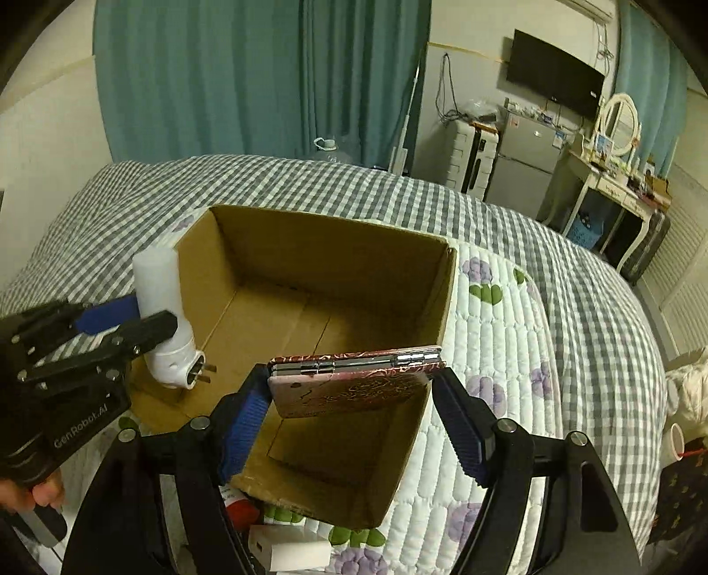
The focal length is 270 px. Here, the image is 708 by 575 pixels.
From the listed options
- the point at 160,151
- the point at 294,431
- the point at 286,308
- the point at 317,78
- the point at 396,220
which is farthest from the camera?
the point at 317,78

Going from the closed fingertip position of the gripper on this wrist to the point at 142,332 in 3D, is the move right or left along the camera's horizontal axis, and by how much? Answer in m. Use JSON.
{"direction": "left", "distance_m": 0.115}

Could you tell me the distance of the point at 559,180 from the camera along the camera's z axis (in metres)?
1.414

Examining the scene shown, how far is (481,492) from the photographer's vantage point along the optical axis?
0.527ft

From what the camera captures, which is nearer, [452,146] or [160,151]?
[160,151]

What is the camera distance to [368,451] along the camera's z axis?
0.197 meters

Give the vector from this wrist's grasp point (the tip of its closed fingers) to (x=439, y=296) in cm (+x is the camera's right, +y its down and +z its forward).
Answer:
(5.7, -3.7, 5.0)

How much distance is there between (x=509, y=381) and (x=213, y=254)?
0.315 meters

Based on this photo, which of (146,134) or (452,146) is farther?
(452,146)

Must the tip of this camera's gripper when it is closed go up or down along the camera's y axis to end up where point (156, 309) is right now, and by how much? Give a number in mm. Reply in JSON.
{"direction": "up", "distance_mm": 29}

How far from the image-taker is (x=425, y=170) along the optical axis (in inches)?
73.60

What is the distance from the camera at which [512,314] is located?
0.274 m

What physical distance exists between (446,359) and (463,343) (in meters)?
0.027

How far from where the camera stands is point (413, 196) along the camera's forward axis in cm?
40.5

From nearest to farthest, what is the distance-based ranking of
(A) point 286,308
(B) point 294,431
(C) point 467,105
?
(B) point 294,431 → (A) point 286,308 → (C) point 467,105

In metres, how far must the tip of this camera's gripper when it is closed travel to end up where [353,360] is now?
0.033

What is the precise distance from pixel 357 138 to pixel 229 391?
2080 mm

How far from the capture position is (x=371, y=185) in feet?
1.375

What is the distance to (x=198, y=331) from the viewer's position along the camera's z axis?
0.242 metres

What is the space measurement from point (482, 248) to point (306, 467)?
0.333 m

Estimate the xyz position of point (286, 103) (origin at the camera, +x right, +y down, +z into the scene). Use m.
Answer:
(-0.476, -1.367, 1.532)

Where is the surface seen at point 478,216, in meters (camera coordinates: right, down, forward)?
(0.199, -0.128, 0.393)

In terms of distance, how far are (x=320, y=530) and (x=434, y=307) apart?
20.6cm

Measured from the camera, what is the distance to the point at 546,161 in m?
1.200

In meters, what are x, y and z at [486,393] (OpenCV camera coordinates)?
(0.123, 0.090, 0.221)

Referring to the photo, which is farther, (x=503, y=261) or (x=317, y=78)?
(x=317, y=78)

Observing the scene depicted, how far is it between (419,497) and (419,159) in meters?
2.078
